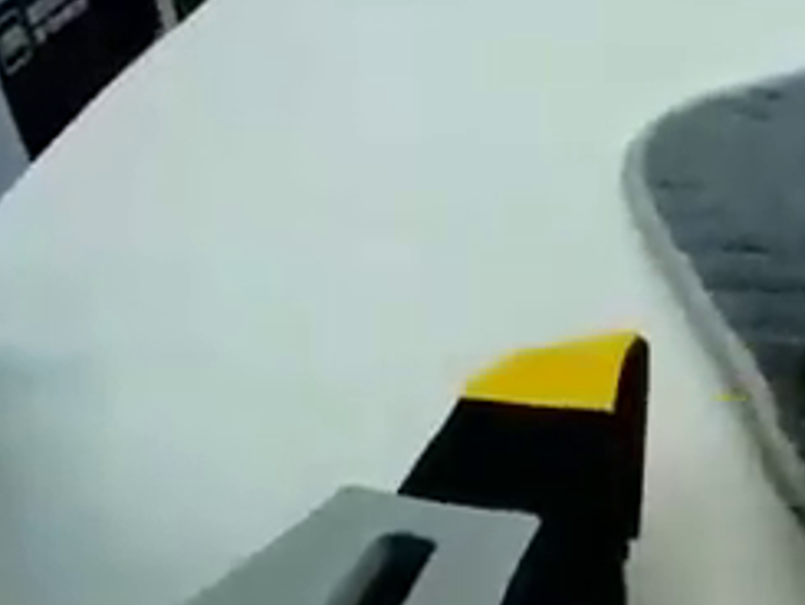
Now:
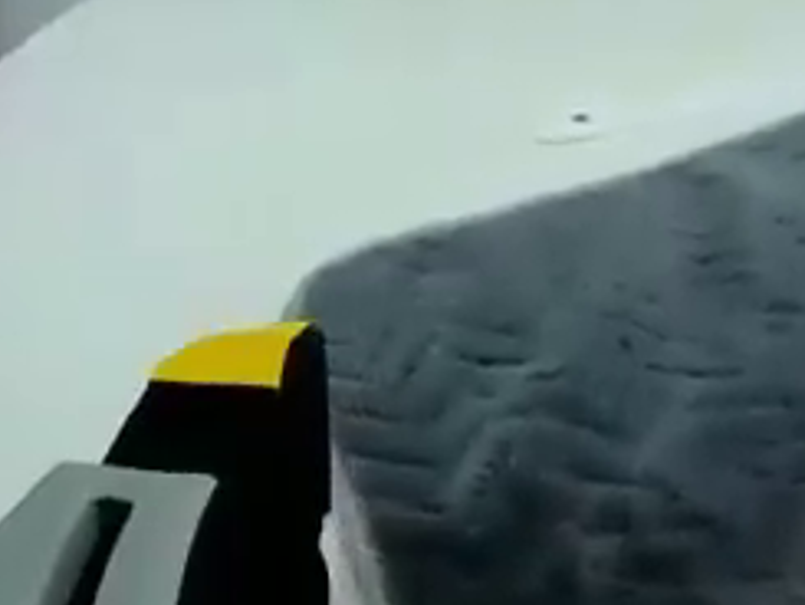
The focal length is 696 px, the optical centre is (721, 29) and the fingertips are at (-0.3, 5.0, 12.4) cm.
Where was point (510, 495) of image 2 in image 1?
out of view
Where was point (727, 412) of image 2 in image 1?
out of view
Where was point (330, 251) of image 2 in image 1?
[660, 107]
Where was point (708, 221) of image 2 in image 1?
out of view
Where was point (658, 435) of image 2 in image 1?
out of view
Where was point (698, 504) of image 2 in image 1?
out of view
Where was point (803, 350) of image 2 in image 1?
out of view
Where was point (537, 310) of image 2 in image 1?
out of view
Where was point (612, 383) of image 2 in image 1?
out of view
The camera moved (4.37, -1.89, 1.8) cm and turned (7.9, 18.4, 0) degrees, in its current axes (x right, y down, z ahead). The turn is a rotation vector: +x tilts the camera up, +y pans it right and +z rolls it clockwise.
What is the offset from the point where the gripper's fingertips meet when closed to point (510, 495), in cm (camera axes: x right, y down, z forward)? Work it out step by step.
Match in image 1: out of view, so can't triangulate
Depth ≈ 13.4 cm
Right of the camera ≈ -5.1 cm
Down from the camera ≈ 11.2 cm
Offset = (right, down, depth) - fingertips = (-5.1, 11.2, 13.4) - (-0.3, 5.0, 12.4) = (-4.8, 6.2, 1.0) cm
Between the fingers? no
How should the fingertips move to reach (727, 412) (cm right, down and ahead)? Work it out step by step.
Match in image 1: out of view, so can't triangulate
Depth ≈ 16.9 cm
Right of the camera ≈ 0.2 cm
Down from the camera ≈ 10.4 cm
Offset = (right, down, depth) - fingertips = (0.2, 10.4, 16.9) - (-0.3, 5.0, 12.4) = (0.5, 5.4, 4.5) cm
Between the fingers? no
